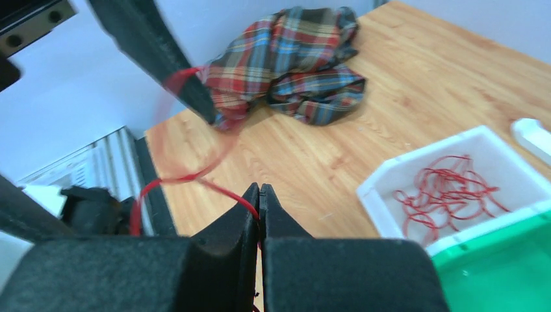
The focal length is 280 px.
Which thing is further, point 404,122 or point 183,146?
point 183,146

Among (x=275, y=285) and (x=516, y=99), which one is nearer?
(x=275, y=285)

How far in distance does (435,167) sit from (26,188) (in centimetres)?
51.5

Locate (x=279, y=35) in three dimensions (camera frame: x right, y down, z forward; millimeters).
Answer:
(11, -217, 508)

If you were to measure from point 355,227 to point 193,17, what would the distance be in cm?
49.5

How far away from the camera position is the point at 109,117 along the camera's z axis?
24.02 inches

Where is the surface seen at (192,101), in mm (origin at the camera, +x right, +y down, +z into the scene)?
(-37, -24, 127)

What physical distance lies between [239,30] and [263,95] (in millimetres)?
199

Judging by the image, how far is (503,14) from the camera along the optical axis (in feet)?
1.700

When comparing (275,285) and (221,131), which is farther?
(221,131)

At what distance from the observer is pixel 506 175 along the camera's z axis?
33.7 cm

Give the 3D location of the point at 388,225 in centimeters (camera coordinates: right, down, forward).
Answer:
(14.5, 8.9, 34.8)

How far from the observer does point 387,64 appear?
0.579 meters

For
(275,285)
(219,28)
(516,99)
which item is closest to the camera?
(275,285)

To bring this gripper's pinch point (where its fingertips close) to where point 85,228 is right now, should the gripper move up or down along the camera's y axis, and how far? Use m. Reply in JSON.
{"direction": "down", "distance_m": 0.069}

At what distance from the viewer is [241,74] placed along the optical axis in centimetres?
48.9

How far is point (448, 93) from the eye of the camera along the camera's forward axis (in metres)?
0.502

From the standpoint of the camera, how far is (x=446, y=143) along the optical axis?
0.357 metres

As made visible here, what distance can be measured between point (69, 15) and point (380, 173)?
1.130 feet

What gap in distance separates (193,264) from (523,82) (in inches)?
25.38

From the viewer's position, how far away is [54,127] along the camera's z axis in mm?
570

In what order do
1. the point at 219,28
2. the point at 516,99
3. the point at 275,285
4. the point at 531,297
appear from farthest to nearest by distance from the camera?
1. the point at 219,28
2. the point at 516,99
3. the point at 531,297
4. the point at 275,285

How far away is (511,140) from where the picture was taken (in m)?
0.423

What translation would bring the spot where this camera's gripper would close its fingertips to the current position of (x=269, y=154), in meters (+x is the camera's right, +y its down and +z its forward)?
(-0.001, -0.020, 0.358)

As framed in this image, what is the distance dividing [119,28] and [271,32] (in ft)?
1.403

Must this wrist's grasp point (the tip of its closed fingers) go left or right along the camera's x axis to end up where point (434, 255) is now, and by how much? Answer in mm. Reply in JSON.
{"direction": "right", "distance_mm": 177}

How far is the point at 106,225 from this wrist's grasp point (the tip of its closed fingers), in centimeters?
29.8
